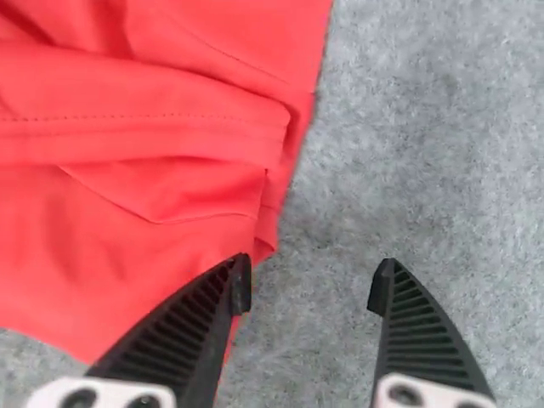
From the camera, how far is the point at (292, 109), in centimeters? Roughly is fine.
16 centimeters.
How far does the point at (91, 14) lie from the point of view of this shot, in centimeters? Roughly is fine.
14 centimeters.
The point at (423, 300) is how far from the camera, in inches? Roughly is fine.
4 inches.
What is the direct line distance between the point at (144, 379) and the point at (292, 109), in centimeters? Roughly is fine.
12 centimeters.
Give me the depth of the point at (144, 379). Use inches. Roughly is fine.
3 inches.
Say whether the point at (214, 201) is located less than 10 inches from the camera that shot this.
Yes.
